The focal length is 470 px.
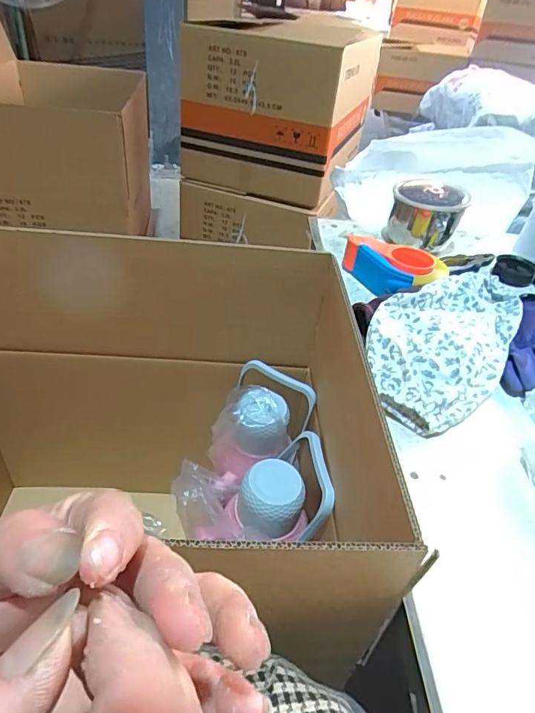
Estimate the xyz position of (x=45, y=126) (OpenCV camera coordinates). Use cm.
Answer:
(-63.5, -65.7, 129.0)

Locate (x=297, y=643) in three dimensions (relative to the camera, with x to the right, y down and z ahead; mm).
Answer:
(28, 282, 465)

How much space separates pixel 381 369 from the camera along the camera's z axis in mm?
604

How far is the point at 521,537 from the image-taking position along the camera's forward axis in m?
0.476

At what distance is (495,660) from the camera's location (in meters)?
0.392

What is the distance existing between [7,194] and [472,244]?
1351mm

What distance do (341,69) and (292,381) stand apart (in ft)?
3.095

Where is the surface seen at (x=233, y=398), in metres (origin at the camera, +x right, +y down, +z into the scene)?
(-0.061, 0.074, 0.825)

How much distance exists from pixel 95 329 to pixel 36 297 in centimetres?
11.3

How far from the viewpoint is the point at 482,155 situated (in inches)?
45.91

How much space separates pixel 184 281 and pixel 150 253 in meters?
0.075

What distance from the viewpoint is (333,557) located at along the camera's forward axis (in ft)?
1.203

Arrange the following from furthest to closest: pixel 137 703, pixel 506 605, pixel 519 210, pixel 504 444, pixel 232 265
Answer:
1. pixel 519 210
2. pixel 232 265
3. pixel 504 444
4. pixel 506 605
5. pixel 137 703

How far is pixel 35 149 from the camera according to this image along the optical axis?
1.354m

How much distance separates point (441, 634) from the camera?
400 mm

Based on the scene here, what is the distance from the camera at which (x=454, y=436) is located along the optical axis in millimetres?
566

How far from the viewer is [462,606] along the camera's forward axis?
1.381 feet

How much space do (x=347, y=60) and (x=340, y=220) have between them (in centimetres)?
56.9

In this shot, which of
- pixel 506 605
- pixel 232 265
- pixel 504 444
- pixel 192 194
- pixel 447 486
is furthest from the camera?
pixel 192 194

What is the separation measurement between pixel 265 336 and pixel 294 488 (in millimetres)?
285

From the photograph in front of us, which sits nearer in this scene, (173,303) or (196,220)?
(173,303)

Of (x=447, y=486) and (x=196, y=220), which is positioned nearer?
(x=447, y=486)

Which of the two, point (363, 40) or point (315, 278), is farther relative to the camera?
point (363, 40)
